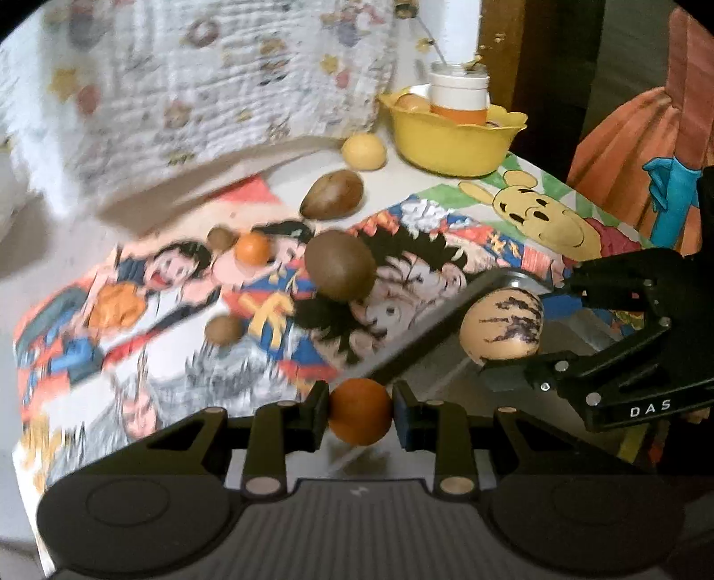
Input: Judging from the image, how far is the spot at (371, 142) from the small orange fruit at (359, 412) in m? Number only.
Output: 0.388
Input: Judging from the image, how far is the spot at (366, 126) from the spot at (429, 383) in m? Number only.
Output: 0.384
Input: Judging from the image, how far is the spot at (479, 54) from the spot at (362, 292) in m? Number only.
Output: 0.494
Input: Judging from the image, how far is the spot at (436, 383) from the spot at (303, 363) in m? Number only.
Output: 0.096
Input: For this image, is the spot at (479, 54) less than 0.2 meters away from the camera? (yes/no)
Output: No.
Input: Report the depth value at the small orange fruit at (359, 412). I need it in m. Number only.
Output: 0.143
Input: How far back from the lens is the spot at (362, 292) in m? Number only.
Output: 0.254
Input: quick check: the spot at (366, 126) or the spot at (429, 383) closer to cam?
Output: spot at (429, 383)
